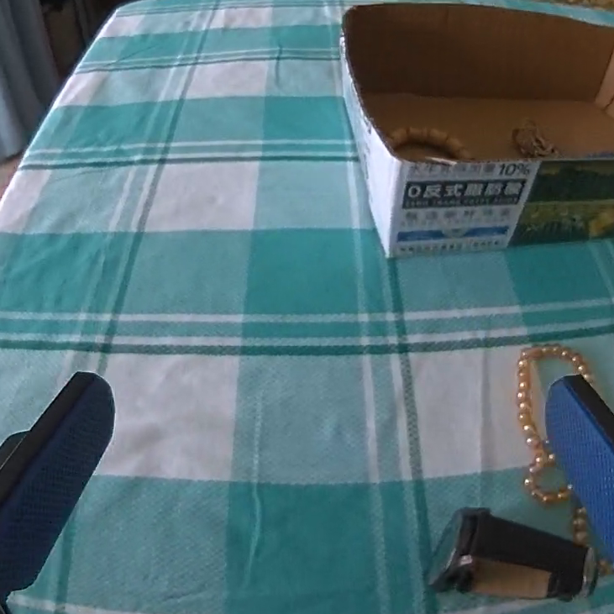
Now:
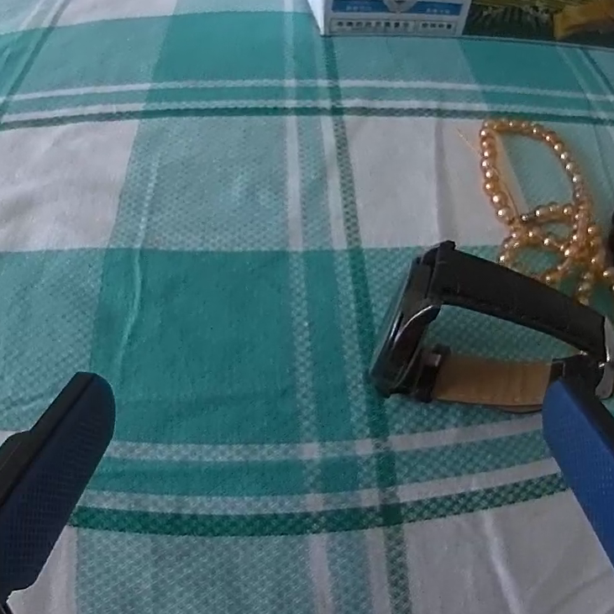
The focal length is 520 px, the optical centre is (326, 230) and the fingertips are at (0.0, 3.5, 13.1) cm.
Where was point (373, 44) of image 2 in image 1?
[431, 268]
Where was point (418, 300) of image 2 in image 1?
[463, 555]
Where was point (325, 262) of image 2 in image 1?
[396, 492]
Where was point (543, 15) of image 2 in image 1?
[579, 223]
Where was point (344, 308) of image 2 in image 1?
[410, 527]
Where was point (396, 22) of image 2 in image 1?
[451, 244]
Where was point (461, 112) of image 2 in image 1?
[504, 339]
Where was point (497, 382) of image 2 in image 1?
[514, 581]
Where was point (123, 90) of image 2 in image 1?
[220, 321]
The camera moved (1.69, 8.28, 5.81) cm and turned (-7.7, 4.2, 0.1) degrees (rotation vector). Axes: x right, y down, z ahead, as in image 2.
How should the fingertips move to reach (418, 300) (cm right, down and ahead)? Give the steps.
Match in image 1: (463, 555)
Lens distortion: too large to triangulate
Depth ≈ 12.8 cm
Right of the camera = (x − centre x) × depth / focal length = (418 − 326) × 12.8 / 520 = 2.3 cm
Down from the camera = (y − centre y) × depth / focal length = (300 − 230) × 12.8 / 520 = 1.7 cm
Offset = (right, down, depth) − fingertips = (2.3, 1.7, 12.8) − (0.0, 3.5, 13.1) = (2.3, -1.8, -0.3) cm
Between the fingers? maybe
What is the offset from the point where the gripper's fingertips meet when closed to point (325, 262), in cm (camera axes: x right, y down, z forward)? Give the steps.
Match in image 1: (396, 492)
Lens distortion: too large to triangulate
Depth ≈ 18.4 cm
Right of the camera = (x − centre x) × depth / focal length = (325 − 326) × 18.4 / 520 = 0.0 cm
Down from the camera = (y − centre y) × depth / focal length = (262 − 230) × 18.4 / 520 = 1.1 cm
Offset = (right, down, depth) − fingertips = (0.0, 1.1, 18.4) − (0.0, 3.5, 13.1) = (0.0, -2.4, 5.3) cm
Between the fingers? no
